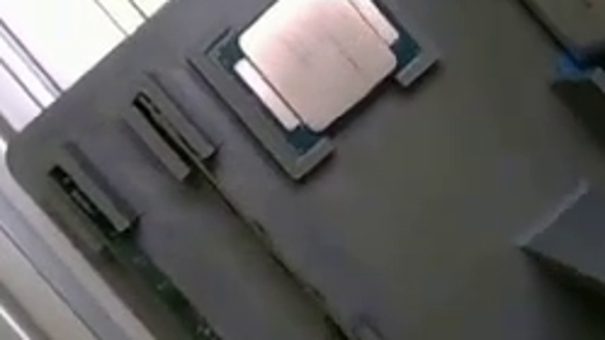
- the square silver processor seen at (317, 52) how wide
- About 49 millimetres across.
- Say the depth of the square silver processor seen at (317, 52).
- Depth: 315 millimetres.
